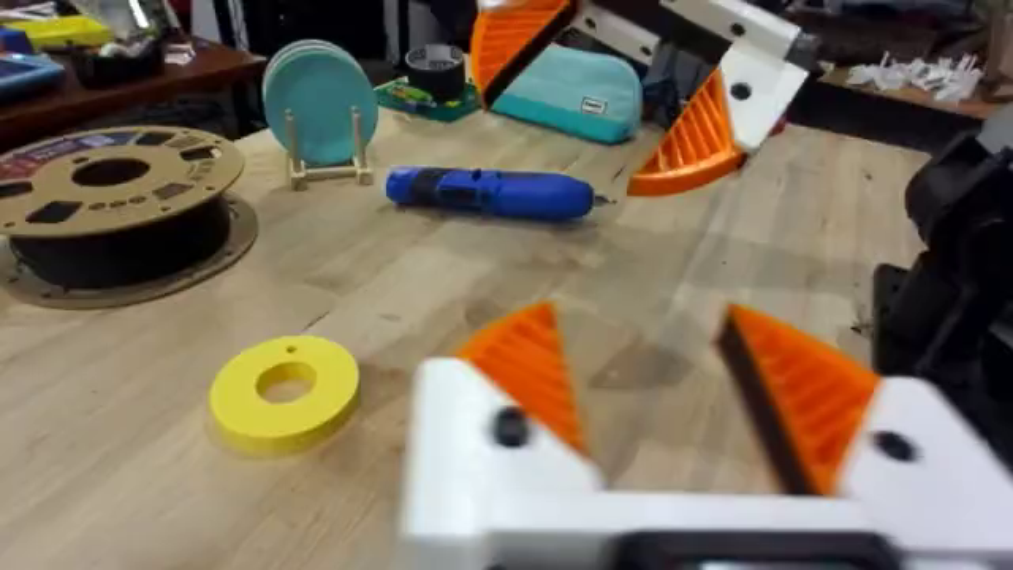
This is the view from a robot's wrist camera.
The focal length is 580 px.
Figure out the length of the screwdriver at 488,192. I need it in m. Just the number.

0.20

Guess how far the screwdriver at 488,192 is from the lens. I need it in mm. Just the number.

556

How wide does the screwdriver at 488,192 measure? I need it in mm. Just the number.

44

